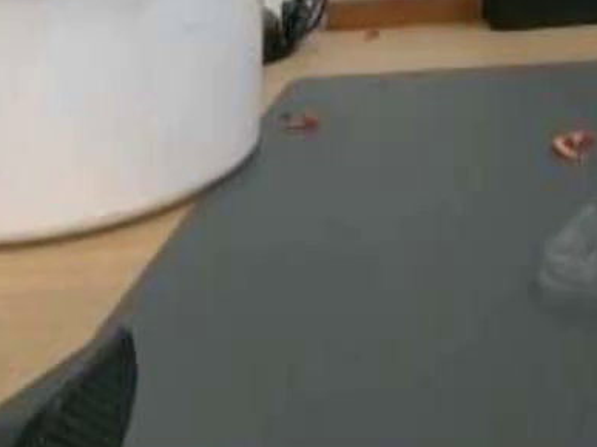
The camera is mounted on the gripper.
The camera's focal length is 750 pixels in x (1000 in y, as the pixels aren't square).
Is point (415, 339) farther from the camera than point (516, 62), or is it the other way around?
Point (516, 62)
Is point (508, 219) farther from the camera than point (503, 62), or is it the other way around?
Point (503, 62)
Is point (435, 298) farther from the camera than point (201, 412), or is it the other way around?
Point (435, 298)
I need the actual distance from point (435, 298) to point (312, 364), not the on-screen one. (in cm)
5.0 centimeters
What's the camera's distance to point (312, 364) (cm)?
22.9 centimeters
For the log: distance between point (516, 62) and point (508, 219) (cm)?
27.8 centimeters
